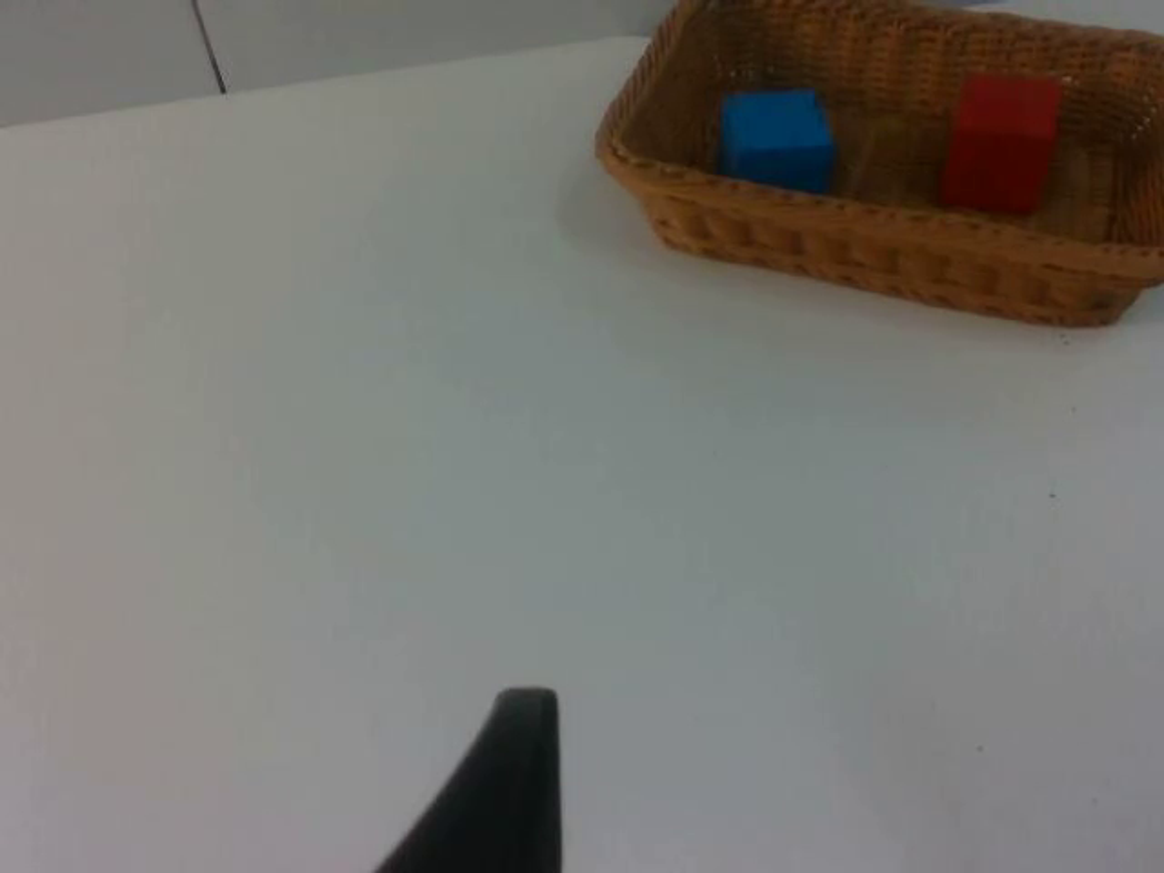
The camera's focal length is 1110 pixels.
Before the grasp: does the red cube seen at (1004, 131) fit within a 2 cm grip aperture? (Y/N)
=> N
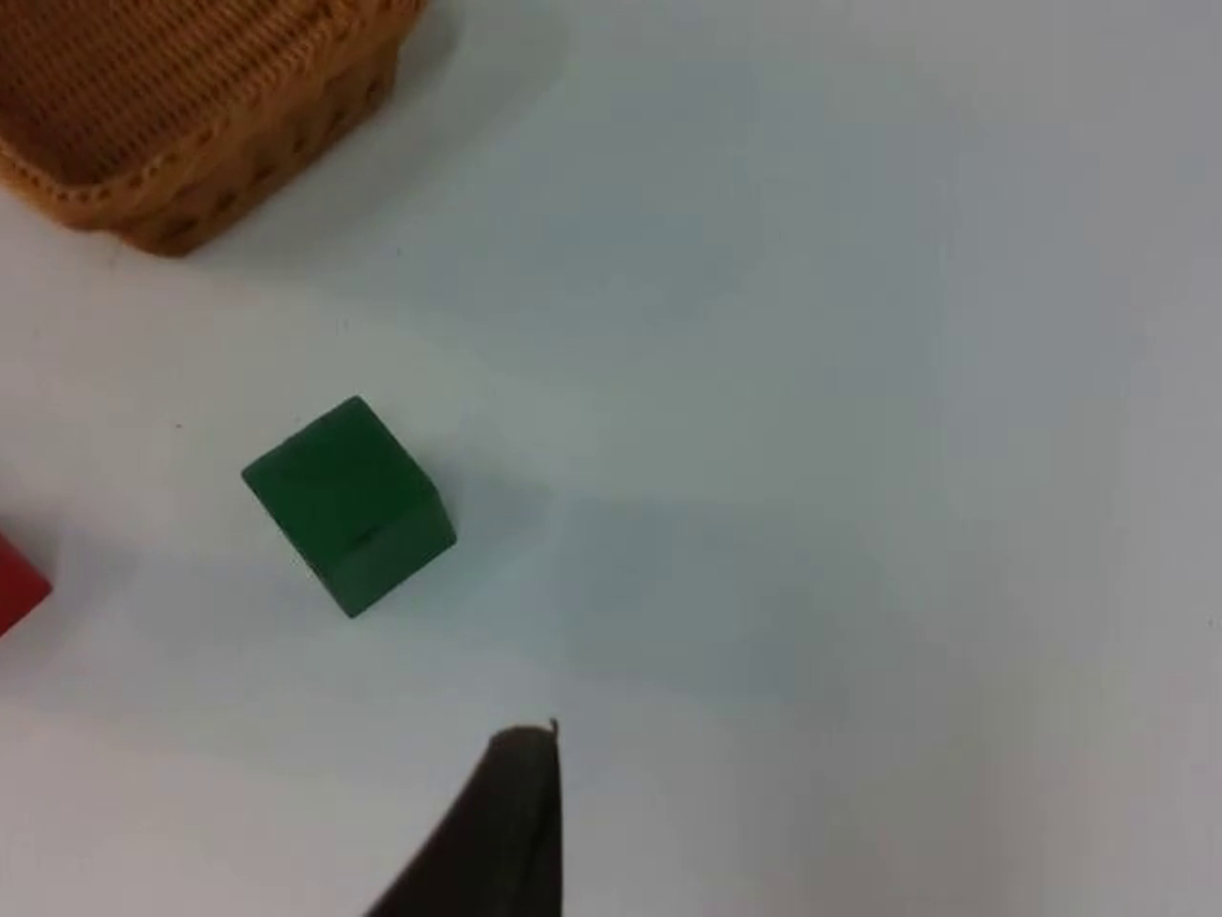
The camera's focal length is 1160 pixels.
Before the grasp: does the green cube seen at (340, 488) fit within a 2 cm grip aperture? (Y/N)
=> N
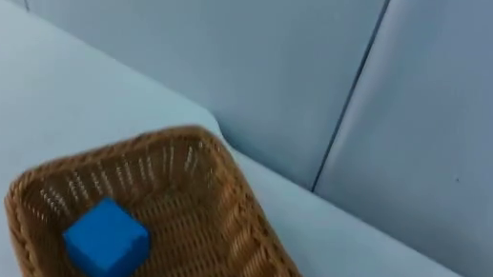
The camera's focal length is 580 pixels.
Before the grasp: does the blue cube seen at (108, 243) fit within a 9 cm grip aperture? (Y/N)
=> Y
